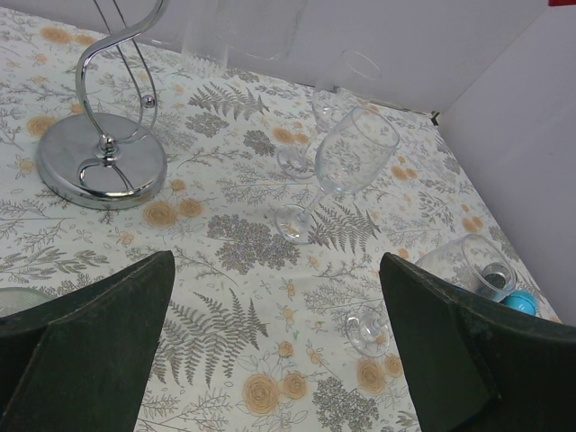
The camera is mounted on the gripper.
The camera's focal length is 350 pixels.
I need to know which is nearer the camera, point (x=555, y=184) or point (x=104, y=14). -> point (x=104, y=14)
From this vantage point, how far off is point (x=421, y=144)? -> 84.7 centimetres
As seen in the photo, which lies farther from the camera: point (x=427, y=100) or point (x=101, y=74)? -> point (x=427, y=100)
